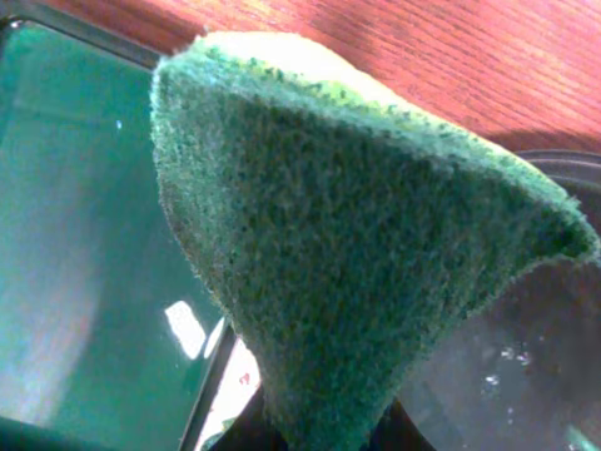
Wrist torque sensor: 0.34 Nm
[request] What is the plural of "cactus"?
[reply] Cacti or cactuses
[request] What distance is there between the spot at (92, 263) and the dark green rectangular tray located at (45, 262)? (in meters) Just the number.
[reply] 0.027
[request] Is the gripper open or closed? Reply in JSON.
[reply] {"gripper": "closed"}
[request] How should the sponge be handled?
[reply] Grip it firmly enough not to slip, since it is soft and can be squeezed safely.
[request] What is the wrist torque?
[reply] 0.34 Nm
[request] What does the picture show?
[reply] A green and yellow scouring sponge is pinched in a dark gripper above a green tray and a dark round dish on a reddish wooden surface.
